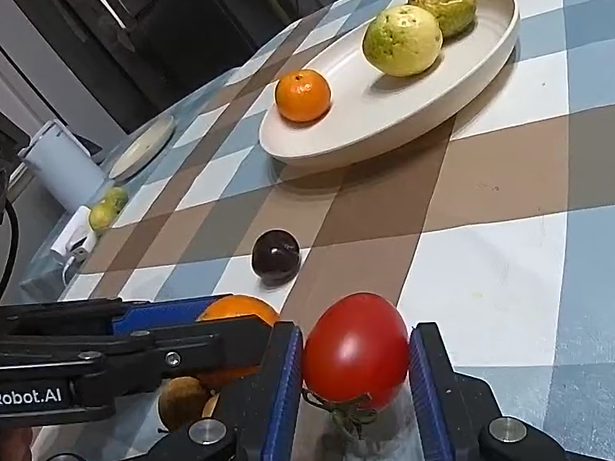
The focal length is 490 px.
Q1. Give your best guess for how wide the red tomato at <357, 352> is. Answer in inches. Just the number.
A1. 1.1

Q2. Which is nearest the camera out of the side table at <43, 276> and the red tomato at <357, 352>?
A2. red tomato

